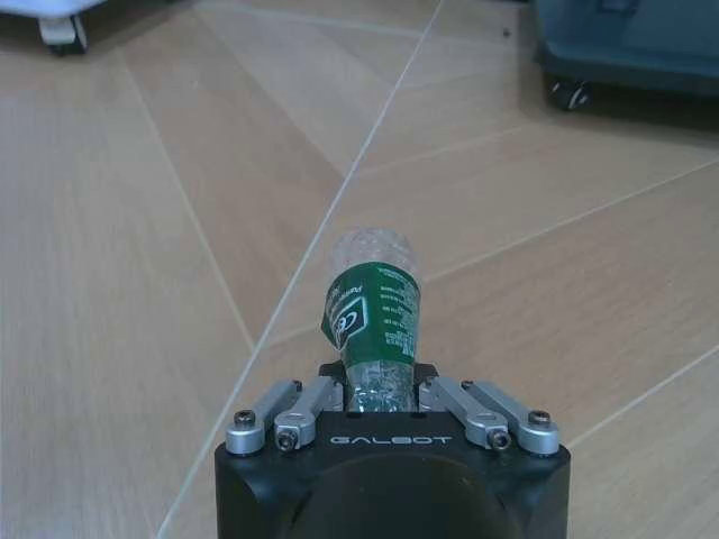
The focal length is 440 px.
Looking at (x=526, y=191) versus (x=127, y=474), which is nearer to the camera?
(x=127, y=474)

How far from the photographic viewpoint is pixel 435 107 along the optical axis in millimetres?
493

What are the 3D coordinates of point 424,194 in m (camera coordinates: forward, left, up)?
(0.385, -0.061, 0.070)

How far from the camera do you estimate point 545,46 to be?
0.44 metres

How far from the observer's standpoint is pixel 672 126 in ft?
1.58

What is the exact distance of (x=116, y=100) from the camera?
47.3 centimetres

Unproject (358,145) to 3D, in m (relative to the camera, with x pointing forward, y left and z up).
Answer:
(0.434, -0.004, 0.128)

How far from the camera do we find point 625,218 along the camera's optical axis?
37.3 centimetres

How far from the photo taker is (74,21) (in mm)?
527

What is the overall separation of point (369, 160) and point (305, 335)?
205mm

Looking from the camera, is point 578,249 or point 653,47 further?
point 653,47

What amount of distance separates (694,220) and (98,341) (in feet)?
1.56

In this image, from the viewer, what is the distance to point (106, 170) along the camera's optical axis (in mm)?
392

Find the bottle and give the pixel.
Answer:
[373, 310]

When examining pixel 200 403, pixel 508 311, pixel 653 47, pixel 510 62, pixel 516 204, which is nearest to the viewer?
pixel 200 403

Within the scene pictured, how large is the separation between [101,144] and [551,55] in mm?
450

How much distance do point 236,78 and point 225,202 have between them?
0.23m

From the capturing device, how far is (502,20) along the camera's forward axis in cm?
69.3
